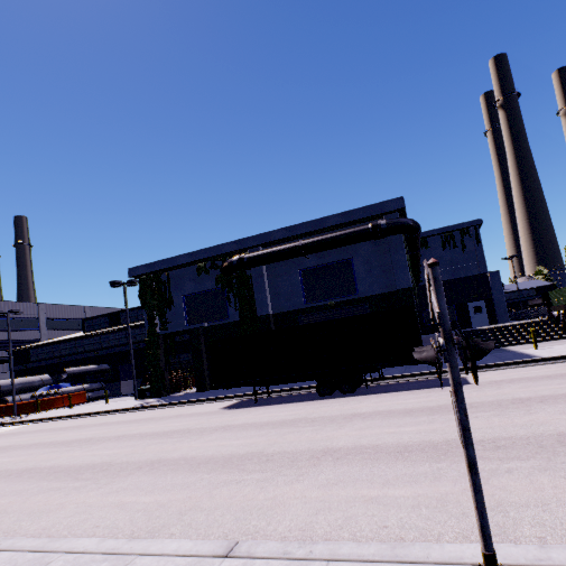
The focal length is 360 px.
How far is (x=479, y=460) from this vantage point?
6114 mm

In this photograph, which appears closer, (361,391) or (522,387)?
(522,387)

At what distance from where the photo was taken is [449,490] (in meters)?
5.17

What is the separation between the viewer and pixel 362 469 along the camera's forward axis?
21.9ft

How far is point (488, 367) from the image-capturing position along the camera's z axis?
1660 centimetres

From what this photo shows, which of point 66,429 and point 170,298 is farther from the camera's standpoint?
point 170,298

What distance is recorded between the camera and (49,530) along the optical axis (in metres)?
6.37

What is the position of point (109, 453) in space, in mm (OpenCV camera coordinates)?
(-5811, 5766, 12045)

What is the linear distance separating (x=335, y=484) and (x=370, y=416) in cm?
526

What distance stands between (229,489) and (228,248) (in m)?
21.4

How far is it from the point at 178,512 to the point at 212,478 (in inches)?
62.7

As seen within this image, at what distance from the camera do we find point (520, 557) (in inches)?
119

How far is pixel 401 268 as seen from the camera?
22853 mm

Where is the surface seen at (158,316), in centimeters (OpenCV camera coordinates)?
(-1004, 286, 2980)

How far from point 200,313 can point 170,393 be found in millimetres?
7142

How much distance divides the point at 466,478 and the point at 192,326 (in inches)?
975

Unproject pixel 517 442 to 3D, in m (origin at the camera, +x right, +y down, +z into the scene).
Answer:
(4.69, 3.19, 6.65)

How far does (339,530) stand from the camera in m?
4.60

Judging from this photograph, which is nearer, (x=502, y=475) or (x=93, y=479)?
(x=502, y=475)

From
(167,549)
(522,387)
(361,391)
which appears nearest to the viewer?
(167,549)

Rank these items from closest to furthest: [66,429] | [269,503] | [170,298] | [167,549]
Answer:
[167,549] < [269,503] < [66,429] < [170,298]

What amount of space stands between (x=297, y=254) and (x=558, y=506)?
21026 mm

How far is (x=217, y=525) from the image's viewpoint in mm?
5410
